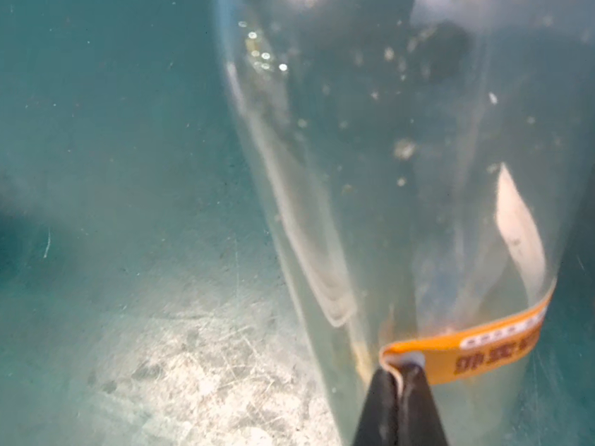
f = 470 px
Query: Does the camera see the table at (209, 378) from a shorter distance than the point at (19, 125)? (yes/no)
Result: Yes.
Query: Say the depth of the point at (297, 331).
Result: Approx. 24.2 centimetres.
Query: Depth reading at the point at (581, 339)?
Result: Approx. 19.9 centimetres.
